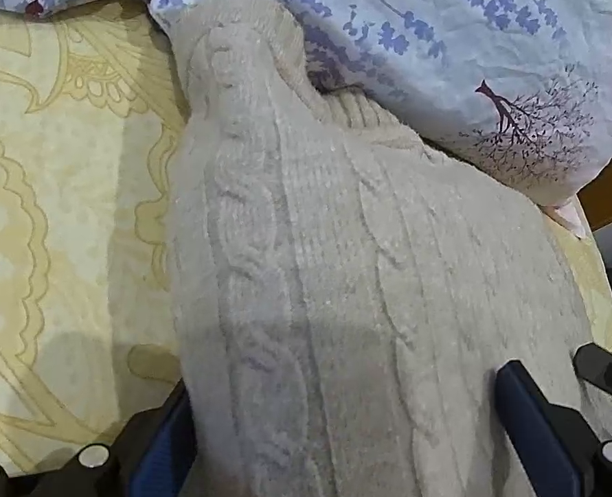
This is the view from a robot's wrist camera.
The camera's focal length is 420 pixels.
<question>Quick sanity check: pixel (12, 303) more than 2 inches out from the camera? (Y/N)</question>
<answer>Y</answer>
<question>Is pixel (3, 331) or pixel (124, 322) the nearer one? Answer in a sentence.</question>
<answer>Pixel (3, 331) is nearer.</answer>
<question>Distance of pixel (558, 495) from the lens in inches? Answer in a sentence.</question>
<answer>The depth is 2.6 inches.</answer>
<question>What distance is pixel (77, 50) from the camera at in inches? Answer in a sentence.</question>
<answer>Pixel (77, 50) sits about 5.3 inches away.</answer>
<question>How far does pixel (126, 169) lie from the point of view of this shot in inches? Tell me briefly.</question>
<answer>Close to 5.2 inches.</answer>
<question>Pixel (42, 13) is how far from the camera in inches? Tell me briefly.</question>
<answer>Somewhere near 4.9 inches.</answer>
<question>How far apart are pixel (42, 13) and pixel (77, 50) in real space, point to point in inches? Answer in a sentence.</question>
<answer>The distance is about 1.0 inches.</answer>
